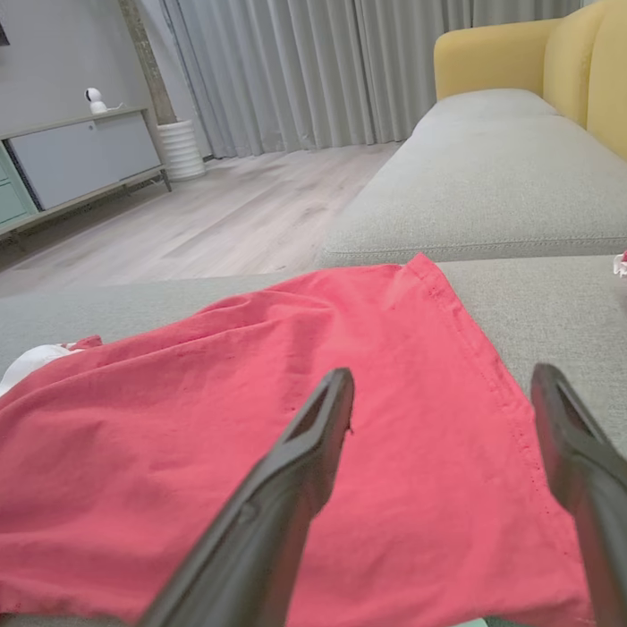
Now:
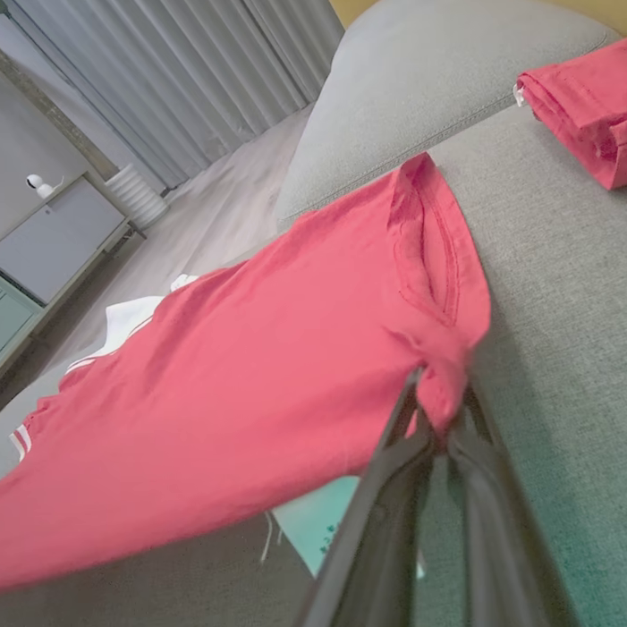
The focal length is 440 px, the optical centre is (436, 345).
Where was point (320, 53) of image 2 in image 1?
[405, 105]
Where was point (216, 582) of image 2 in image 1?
out of view
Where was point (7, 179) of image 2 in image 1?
[67, 82]
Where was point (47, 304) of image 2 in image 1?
[44, 210]
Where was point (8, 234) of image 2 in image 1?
[42, 131]
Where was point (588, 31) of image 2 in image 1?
out of view
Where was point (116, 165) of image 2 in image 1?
[176, 115]
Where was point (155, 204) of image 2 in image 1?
[194, 164]
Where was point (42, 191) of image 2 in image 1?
[95, 107]
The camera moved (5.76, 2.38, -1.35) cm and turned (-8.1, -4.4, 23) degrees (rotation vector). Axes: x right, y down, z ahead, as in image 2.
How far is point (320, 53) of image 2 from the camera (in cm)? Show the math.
Match in image 1: (405, 105)
Lens distortion: small
With the camera's turn undone = (405, 105) rotated by (8.1, 4.4, -23) degrees = (325, 50)
Disparity in x = 325 - 320 = 5 px, too small to triangulate
Estimated depth: about 317.0 cm
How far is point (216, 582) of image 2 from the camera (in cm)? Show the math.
Match in image 1: out of view, so can't triangulate
Estimated depth: about 19.4 cm
